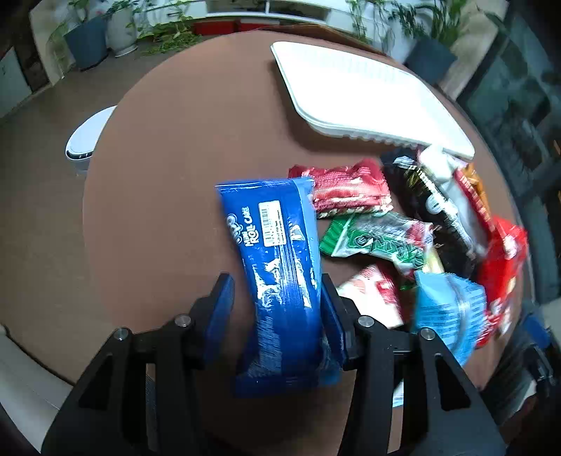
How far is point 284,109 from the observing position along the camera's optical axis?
26.5 cm

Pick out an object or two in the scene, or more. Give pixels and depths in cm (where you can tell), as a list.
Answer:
- red ribbed packet (347, 189): 16.5 cm
- white tray (361, 95)
- light blue packet (449, 312): 9.4 cm
- green wrapper (379, 239): 15.3 cm

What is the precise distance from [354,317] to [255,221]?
0.226ft

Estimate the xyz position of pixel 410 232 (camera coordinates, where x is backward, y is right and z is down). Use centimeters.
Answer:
(-15.1, 11.0, 0.7)

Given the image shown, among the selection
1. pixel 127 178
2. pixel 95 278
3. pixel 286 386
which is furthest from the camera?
pixel 127 178

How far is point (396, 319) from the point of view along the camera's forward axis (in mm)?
141

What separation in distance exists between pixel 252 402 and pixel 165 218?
0.596ft

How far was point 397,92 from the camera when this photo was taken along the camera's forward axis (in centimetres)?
29.8

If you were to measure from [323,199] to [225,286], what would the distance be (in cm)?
10.1

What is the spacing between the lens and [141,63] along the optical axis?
3.546 feet

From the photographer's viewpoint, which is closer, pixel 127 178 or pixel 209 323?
pixel 209 323

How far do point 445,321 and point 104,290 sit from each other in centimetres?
27.0

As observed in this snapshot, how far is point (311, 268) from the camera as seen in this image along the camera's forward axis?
0.108 meters

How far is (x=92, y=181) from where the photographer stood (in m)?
0.189

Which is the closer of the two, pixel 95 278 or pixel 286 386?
pixel 286 386

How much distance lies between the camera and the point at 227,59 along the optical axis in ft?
1.047

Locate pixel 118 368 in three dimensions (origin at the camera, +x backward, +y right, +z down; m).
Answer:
(-0.045, -0.051, 0.048)

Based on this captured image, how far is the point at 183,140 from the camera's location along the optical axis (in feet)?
0.747
